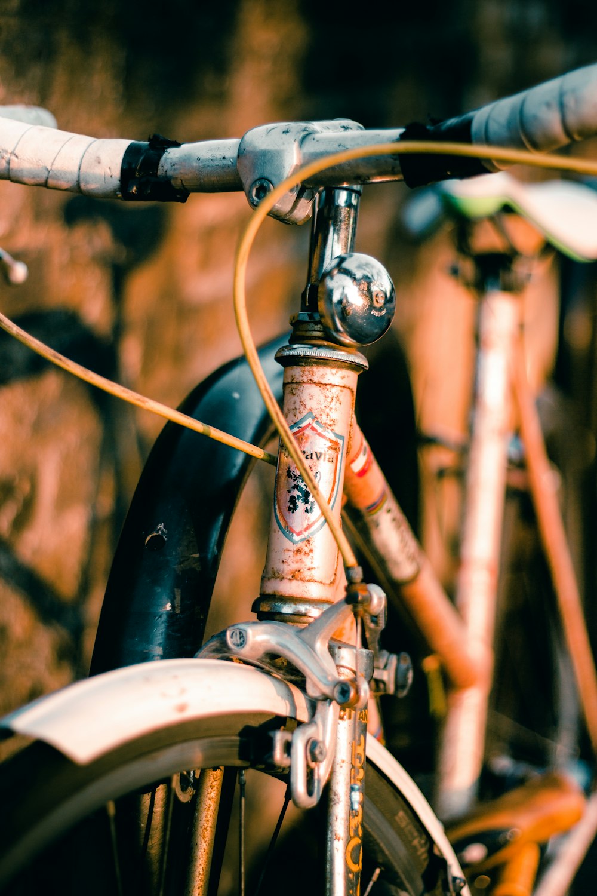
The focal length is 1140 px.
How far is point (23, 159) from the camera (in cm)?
53.6
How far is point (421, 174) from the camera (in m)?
0.49
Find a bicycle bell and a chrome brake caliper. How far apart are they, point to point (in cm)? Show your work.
Bicycle bell: pixel (355, 299), depth ≈ 50.0 cm
Chrome brake caliper: pixel (317, 678), depth ≈ 48.5 cm
Gap in the image plane ≈ 16.4 cm
Depth gap = 50.0 - 48.5 = 1.5 cm
Straight-line distance = √(gap in the image plane² + depth gap²) = √(16.4² + 1.5²) = 16.5 cm
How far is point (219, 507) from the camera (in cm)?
58.7
